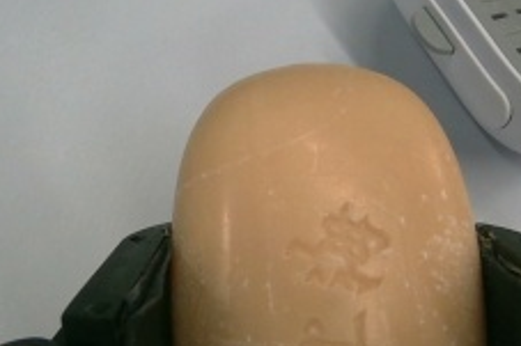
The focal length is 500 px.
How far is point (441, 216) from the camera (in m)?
0.08
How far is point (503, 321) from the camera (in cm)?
8.3
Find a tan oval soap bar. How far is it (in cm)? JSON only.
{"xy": [329, 319], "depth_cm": 7.3}
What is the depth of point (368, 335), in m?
0.07
